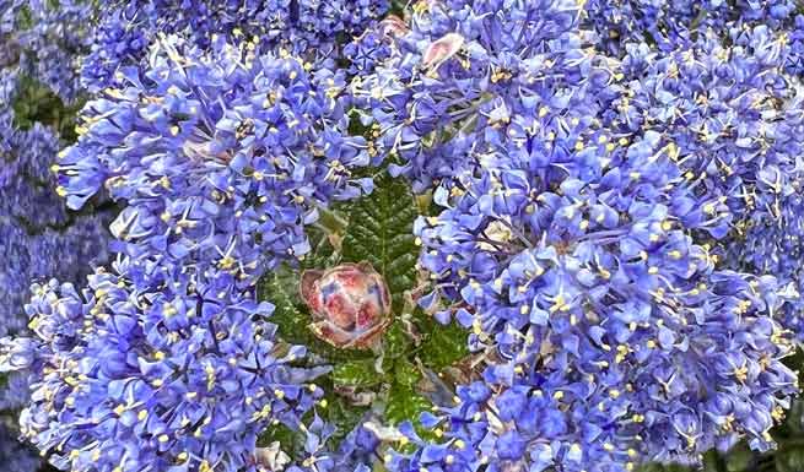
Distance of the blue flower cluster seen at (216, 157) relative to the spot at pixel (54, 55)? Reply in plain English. About 3.1 in.
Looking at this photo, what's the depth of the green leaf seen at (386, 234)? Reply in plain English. Around 8.4 in.
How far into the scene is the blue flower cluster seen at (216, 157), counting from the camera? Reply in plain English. I'd estimate 7.9 in.
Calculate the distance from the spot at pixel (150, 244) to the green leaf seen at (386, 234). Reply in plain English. It comes to 1.2 in.
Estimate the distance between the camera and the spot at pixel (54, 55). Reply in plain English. It's 10.5 in away.
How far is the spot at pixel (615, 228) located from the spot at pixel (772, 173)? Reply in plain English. Best guess: 1.5 in.
